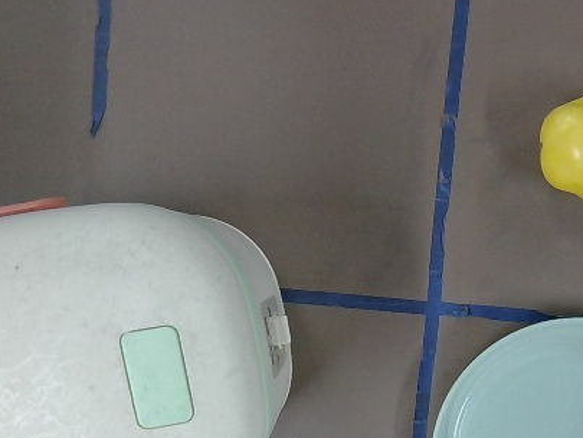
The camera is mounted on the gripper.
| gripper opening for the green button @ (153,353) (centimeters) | 2.5 |
